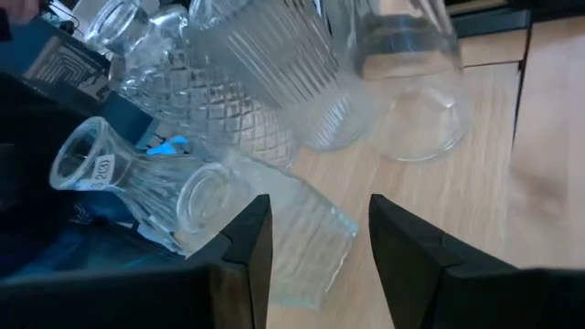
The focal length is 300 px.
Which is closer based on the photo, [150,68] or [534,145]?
[150,68]

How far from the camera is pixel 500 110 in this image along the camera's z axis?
0.525ft

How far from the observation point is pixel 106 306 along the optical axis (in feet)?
0.12

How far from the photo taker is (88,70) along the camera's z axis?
5.403 ft

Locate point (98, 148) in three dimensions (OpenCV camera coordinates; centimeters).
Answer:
(-9.0, -0.7, 13.8)

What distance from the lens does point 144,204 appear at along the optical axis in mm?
163

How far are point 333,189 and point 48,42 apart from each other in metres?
1.94

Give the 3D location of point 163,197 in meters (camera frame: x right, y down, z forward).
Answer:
(-0.071, 0.019, 0.166)

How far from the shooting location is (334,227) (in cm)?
16.7

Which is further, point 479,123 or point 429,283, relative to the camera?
point 479,123

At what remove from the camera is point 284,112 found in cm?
17.9

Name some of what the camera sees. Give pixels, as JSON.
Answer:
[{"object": "clear square vase", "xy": [306, 232]}]

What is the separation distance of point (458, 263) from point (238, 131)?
0.14 m

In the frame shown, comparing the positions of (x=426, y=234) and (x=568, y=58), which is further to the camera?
(x=568, y=58)

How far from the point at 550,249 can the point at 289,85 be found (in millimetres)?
249

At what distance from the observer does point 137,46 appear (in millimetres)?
139

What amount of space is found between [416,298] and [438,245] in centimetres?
1.4

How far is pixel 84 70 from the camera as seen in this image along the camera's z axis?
163.7cm
